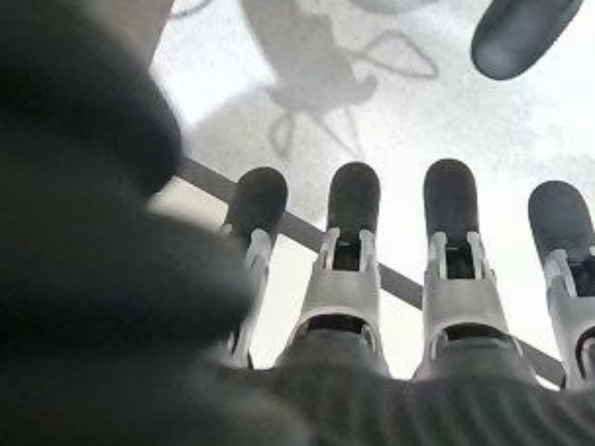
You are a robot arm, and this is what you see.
Looking at this photo, is the spot at x=370, y=120 or the spot at x=533, y=421 farther from where the picture was taken?
spot at x=370, y=120

The spot at x=303, y=405: less than 10 centimetres from camera?
yep

For this image, determine the depth of the spot at x=205, y=26. I need it in cm. No need to be exact. Number only.
59

Estimate the camera's range to the spot at x=213, y=111. I need it in cm. No need to be exact. Number only.
60

Estimate the camera's range to the spot at x=330, y=317. I need it in cm. No need to be exact. Number only.
11

Range to the spot at x=540, y=65? I need it in cm. No need to be exact. Number only.
52

What is the direct line distance between the spot at x=330, y=317 and the spot at x=303, y=405? I need it in cm. No need to be exact. Number only.
3

Tell me how far it is between the spot at x=205, y=26 and the spot at x=533, y=421. I need it in cm. No need to be exact. Number only.
58

